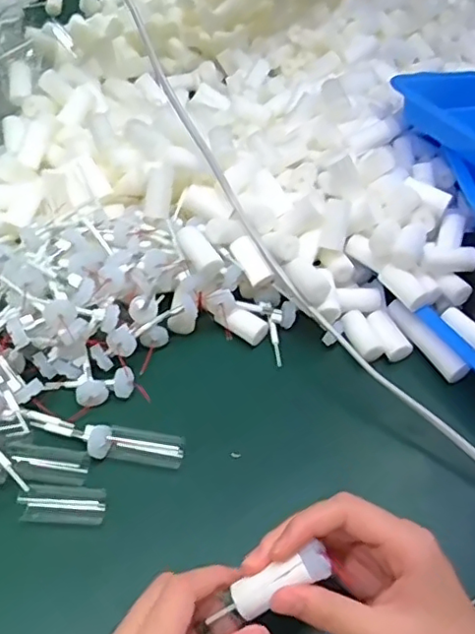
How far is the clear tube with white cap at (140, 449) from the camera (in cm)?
38.9
